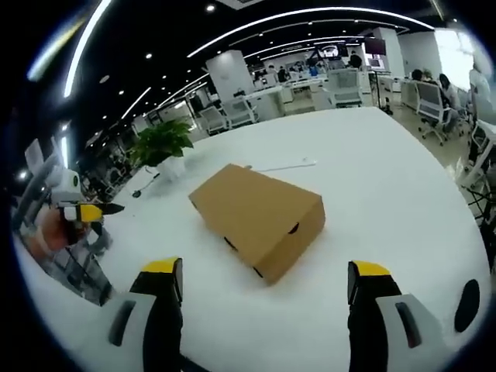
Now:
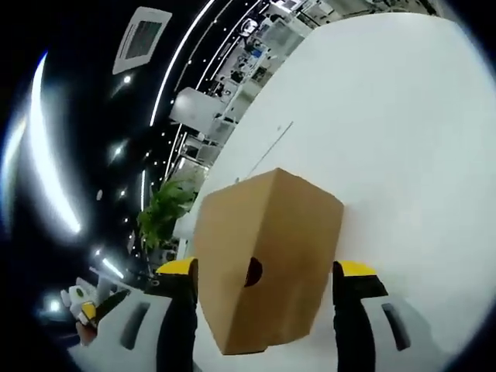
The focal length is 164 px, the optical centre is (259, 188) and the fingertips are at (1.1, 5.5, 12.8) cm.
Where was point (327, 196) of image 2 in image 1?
[323, 217]
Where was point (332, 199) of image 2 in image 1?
[323, 219]
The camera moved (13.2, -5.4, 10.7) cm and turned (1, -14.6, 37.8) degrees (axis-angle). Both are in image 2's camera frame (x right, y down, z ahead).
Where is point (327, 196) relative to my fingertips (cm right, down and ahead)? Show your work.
Match in image 1: (323, 217)
Lens distortion: too large to triangulate
Depth by eye ≈ 13.7 cm
Right of the camera ≈ 6.1 cm
Down from the camera ≈ 0.7 cm
Offset = (right, down, depth) - fingertips = (6.1, 0.7, 13.7) - (1.1, 5.5, 12.8) = (5.0, -4.8, 0.9) cm
Is that point where the fingertips would close? no
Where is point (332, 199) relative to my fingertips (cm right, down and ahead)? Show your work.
Match in image 1: (323, 219)
Lens distortion: too large to triangulate
Depth by eye ≈ 14.1 cm
Right of the camera ≈ 6.7 cm
Down from the camera ≈ 1.0 cm
Offset = (right, down, depth) - fingertips = (6.7, 1.0, 14.1) - (1.1, 5.5, 12.8) = (5.6, -4.5, 1.3) cm
Is that point where the fingertips would close? no
